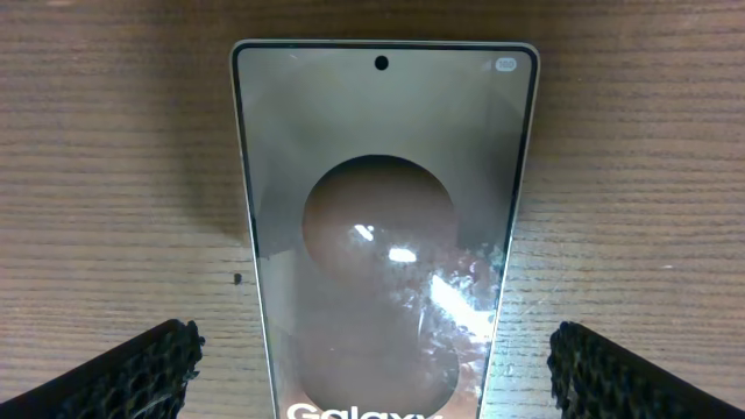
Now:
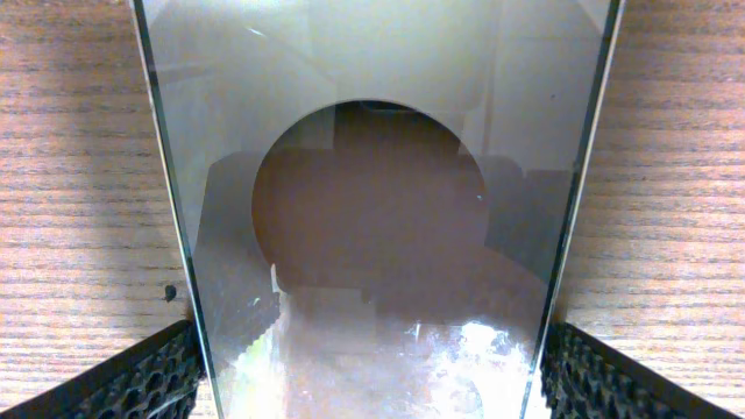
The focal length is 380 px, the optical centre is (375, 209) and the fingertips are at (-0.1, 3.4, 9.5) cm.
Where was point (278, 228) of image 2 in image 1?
[317, 234]
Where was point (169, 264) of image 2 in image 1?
[239, 258]
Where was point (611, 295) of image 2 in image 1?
[550, 281]
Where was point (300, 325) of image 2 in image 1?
[331, 300]
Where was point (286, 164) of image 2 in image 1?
[324, 193]
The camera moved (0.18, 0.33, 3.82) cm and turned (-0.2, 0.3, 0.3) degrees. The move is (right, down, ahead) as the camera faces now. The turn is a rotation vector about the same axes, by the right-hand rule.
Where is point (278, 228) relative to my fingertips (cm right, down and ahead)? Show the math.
Same point in image 1: (317, 234)
Lens distortion: small
Without the rotation = (317, 234) rotated by (0.2, -0.3, -0.3) degrees = (315, 233)
Parallax in x = 315 - 278 = 37 px
Pixels from centre = 315 - 375 = -60 px
Depth = (focal length * move right - pixels from centre * move ahead) / parallax = (380 * 0.18 - (-60) * 3.82) / 37 = (68.4 - (-229.2)) / 37 = 297.6 / 37 = 8.0 cm
Right of the camera = (x - centre x) * depth / focal length = (278 - 375) * 8.0 / 380 = -2.0 cm
Down from the camera = (y - centre y) * depth / focal length = (228 - 209) * 8.0 / 380 = 0.4 cm
Offset = (right, down, depth) - fingertips = (-2.0, 0.4, 8.0) - (-0.1, 3.4, 9.5) = (-1.9, -3.0, -1.5) cm
Between the fingers? no
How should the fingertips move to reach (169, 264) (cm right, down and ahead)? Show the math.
Same point in image 1: (239, 258)
Lens distortion: small
Without the rotation = (239, 258) rotated by (0.2, -0.3, -0.3) degrees = (237, 257)
Parallax in x = 237 - 169 = 68 px
Pixels from centre = 237 - 375 = -138 px
Depth = (focal length * move right - pixels from centre * move ahead) / parallax = (380 * 0.18 - (-138) * 3.82) / 68 = (68.4 - (-527.16)) / 68 = 595.56 / 68 = 8.8 cm
Right of the camera = (x - centre x) * depth / focal length = (169 - 375) * 8.8 / 380 = -4.8 cm
Down from the camera = (y - centre y) * depth / focal length = (264 - 209) * 8.8 / 380 = 1.3 cm
Offset = (right, down, depth) - fingertips = (-4.8, 1.3, 8.8) - (-0.1, 3.4, 9.5) = (-4.7, -2.1, -0.7) cm
Between the fingers? no
